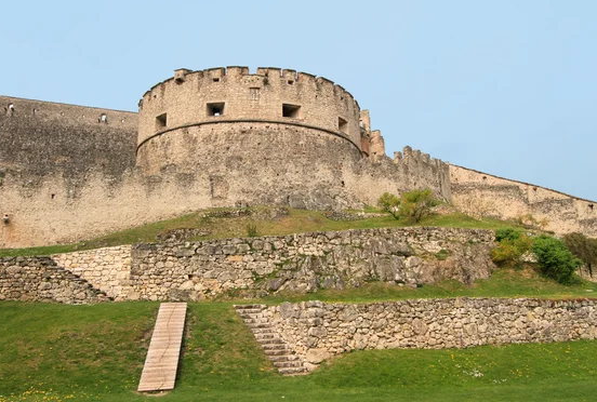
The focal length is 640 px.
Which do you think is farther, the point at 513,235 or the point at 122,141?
the point at 122,141

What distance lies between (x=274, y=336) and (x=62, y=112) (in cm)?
3048

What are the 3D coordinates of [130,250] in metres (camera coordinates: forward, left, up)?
(20.19, 5.31, -1.55)

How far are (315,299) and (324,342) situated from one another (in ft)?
9.64

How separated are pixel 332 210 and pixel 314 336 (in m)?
14.8

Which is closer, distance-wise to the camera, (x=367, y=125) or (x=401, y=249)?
(x=401, y=249)

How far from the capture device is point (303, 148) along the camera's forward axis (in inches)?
1273

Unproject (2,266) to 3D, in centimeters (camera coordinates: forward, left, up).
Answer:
(1910, 883, -195)

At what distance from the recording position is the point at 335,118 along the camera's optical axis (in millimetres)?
34093

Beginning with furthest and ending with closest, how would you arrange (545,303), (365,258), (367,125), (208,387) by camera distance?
1. (367,125)
2. (365,258)
3. (545,303)
4. (208,387)

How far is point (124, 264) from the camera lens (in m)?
20.0

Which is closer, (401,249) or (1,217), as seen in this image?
(401,249)

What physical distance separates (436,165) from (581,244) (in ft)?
50.5

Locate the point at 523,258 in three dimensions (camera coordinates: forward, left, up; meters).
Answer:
(23.02, -8.11, -2.08)

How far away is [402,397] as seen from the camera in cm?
1300

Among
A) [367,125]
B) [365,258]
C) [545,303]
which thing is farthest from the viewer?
[367,125]

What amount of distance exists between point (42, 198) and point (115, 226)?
3.19 m

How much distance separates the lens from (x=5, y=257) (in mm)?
19255

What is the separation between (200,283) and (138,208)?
30.4ft

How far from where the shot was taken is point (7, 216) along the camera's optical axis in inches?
1039

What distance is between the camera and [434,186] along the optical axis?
40226mm

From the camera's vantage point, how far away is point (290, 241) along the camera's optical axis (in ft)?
68.9

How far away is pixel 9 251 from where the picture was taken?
2397 cm
